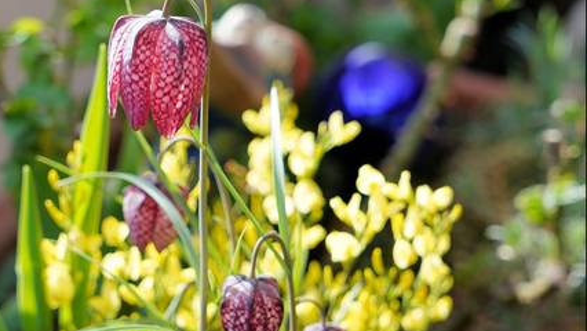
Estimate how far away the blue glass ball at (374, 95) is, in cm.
106.4
